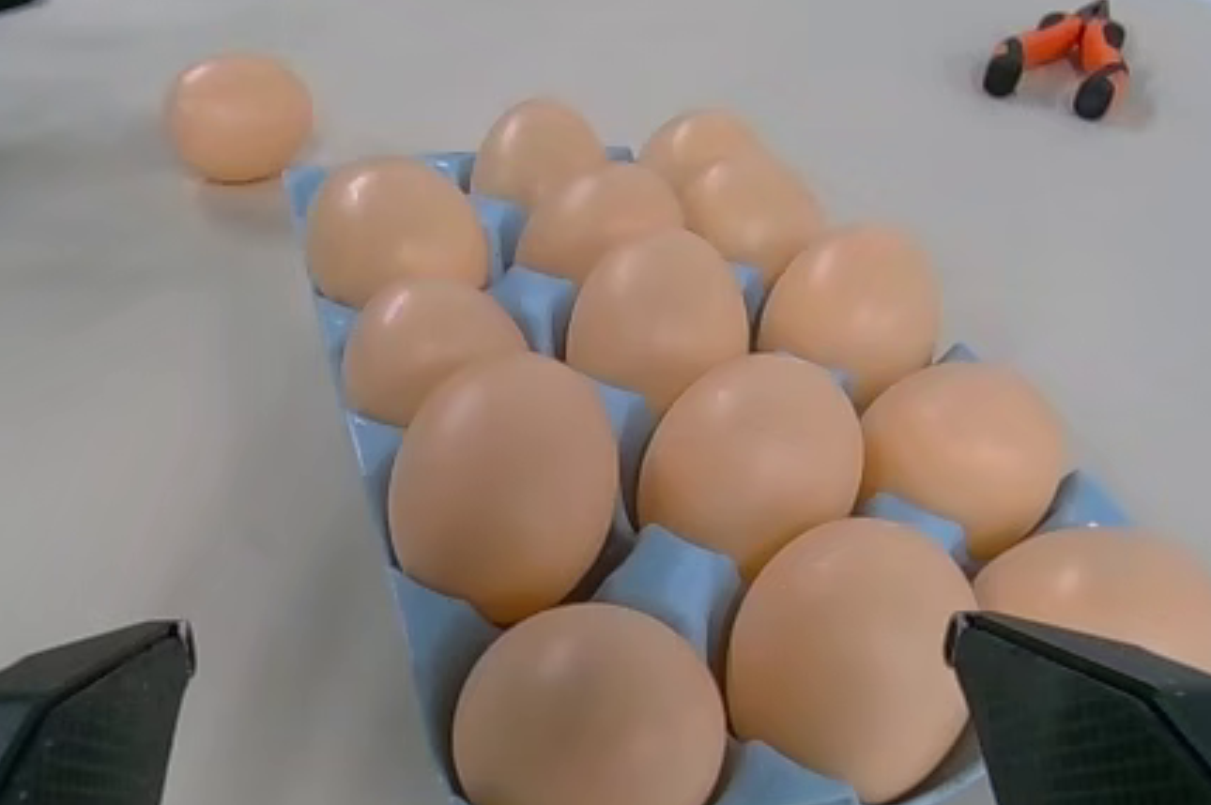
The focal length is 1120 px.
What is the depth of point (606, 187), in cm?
27.3
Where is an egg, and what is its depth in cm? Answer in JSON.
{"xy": [590, 721], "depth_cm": 16.0}
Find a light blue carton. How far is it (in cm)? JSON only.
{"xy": [654, 572], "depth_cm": 19.2}
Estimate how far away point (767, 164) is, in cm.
29.3
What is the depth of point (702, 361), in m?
0.236
